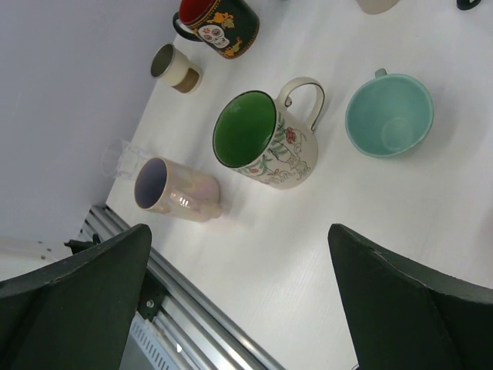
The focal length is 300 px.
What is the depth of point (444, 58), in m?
0.351
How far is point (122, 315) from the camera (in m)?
0.114
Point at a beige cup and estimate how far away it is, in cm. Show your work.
Pixel: (172, 65)
Opposite edges: (156, 54), (196, 88)
Size in pixels = √((196 - 156)² + (88 - 54)²) = 52 px
Real size ≈ 10.5 cm
Depth = focal length × real size / size in pixels = 300 × 10.5 / 52 = 60.6 cm
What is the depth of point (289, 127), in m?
0.362
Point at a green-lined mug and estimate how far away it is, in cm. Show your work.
Pixel: (252, 140)
Opposite edges: (216, 123), (314, 135)
Size in pixels = √((314 - 216)² + (135 - 123)²) = 99 px
Real size ≈ 13.4 cm
Depth = focal length × real size / size in pixels = 300 × 13.4 / 99 = 40.6 cm
